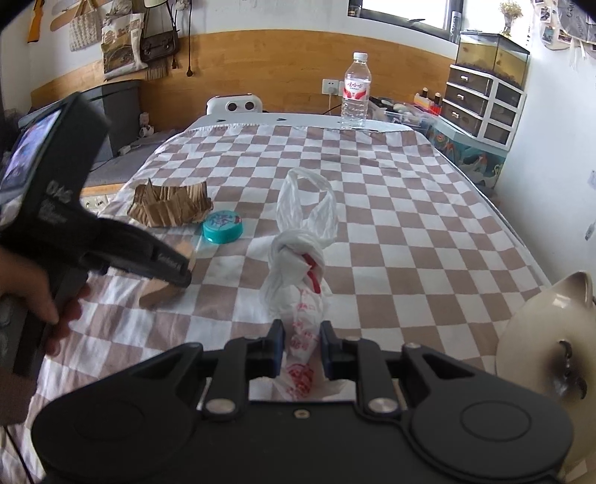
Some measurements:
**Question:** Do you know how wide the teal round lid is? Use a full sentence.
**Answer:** From the image, the width of the teal round lid is estimated at 4.7 centimeters.

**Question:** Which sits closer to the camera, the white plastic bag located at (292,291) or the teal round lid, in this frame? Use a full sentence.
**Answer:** In this photo, of the white plastic bag located at (292,291) and the teal round lid, the one closer to the camera is the white plastic bag.

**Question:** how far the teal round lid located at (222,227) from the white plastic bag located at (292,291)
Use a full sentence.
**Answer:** Taking depth into account, the teal round lid located at (222,227) and the white plastic bag located at (292,291) are 19.6 centimeters apart.

